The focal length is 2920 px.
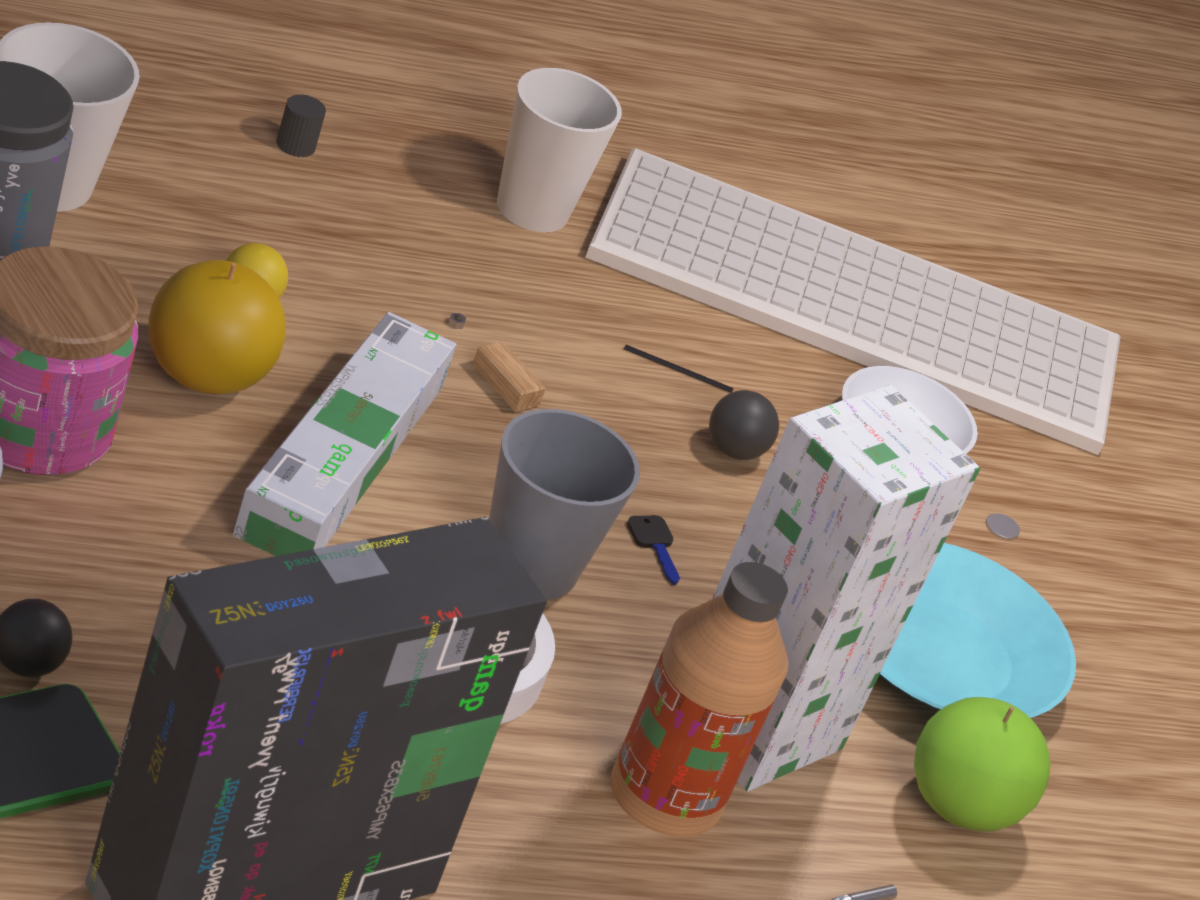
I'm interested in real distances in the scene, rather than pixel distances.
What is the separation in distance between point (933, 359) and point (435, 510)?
40.2 centimetres

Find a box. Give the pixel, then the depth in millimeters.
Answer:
(344, 439), 1641 millimeters

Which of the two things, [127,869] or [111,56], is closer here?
[127,869]

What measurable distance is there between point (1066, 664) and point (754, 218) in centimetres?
42.4

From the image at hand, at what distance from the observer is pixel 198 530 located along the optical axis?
1.604 m

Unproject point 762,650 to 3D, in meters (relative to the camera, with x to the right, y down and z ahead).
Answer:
(0.082, 0.101, 1.466)

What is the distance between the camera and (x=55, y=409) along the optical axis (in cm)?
156.4

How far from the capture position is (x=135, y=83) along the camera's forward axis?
175.2cm

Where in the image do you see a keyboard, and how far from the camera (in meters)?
(858, 298), 1.933 meters

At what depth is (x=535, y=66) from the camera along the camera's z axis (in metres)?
2.069

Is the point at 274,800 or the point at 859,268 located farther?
the point at 859,268

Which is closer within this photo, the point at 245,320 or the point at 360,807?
the point at 360,807

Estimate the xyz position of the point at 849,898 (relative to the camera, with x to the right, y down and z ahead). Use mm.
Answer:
(130, 234, 1525)

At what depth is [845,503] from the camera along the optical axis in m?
1.461

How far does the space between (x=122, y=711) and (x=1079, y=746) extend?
0.555 metres

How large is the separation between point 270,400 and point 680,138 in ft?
1.531

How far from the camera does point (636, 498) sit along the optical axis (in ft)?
5.693

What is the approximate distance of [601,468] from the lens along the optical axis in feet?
5.403

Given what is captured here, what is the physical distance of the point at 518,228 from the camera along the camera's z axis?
1.911m
